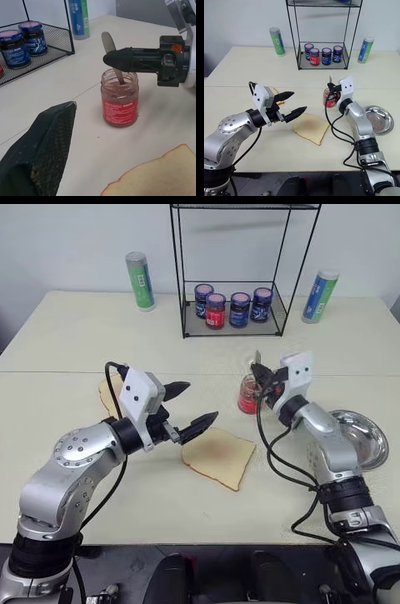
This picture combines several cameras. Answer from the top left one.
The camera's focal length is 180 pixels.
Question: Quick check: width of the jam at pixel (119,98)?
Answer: Probably around 5.3 centimeters.

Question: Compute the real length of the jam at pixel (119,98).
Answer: I'd put the jam at pixel (119,98) at 8.7 centimeters.

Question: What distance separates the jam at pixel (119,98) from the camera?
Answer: Somewhere near 24.5 centimeters.

